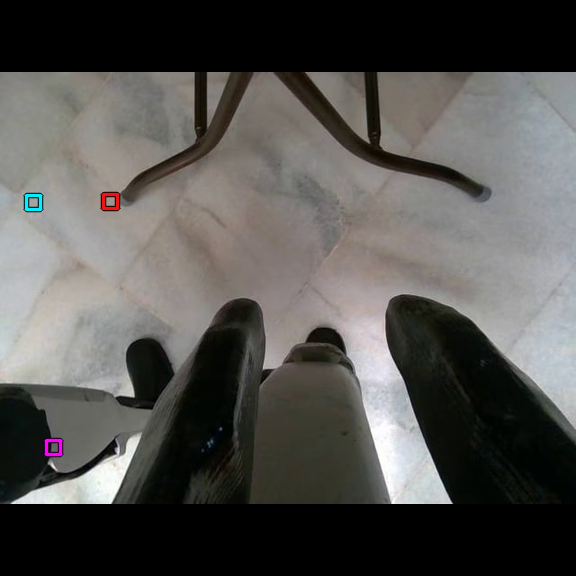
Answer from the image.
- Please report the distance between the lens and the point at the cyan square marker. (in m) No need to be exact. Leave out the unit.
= 0.70
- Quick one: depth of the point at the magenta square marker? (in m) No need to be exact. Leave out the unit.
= 0.34
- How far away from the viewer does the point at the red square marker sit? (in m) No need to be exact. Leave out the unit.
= 0.68
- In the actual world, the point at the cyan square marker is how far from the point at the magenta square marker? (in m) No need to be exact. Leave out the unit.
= 0.55
